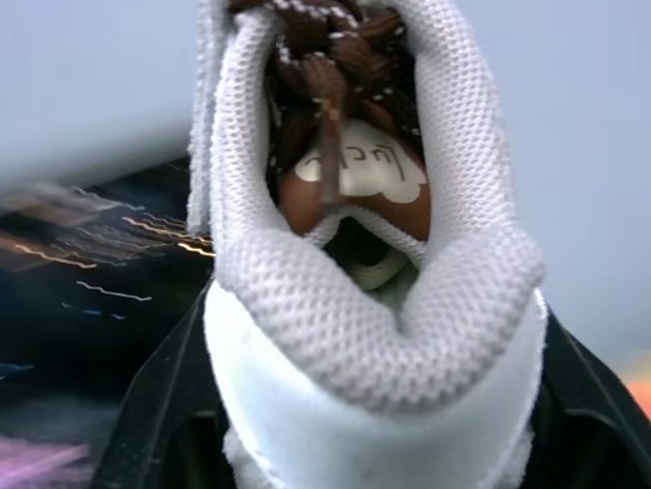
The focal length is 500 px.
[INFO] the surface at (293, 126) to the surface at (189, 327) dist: 3cm
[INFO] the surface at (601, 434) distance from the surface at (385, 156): 5cm
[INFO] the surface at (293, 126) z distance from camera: 8cm
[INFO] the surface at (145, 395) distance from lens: 6cm
